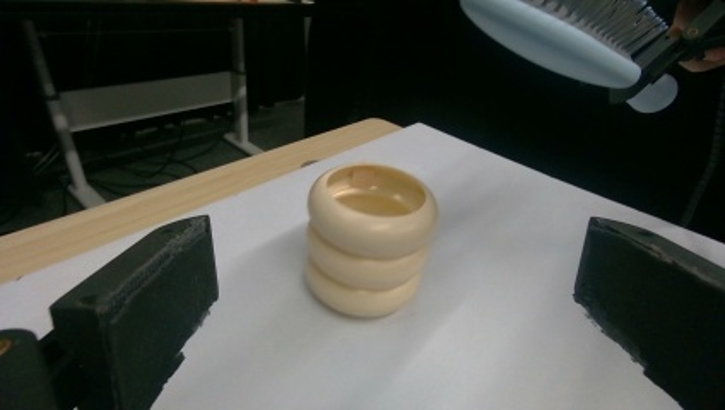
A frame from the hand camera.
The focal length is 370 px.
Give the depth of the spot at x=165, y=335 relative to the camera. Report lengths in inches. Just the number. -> 2.7
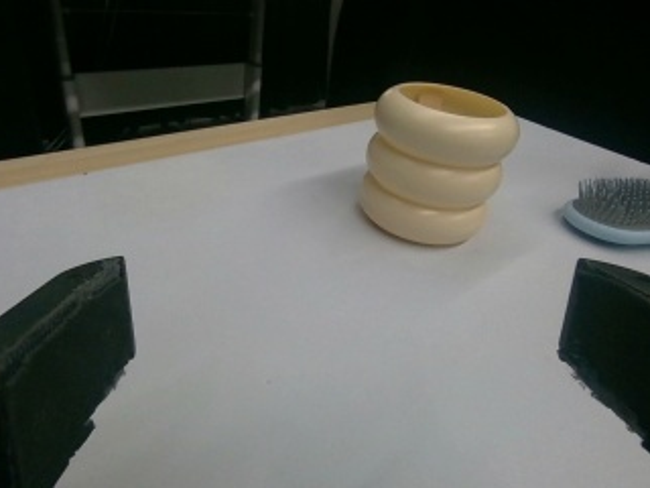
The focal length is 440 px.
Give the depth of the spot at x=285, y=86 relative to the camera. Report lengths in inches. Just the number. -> 94.5
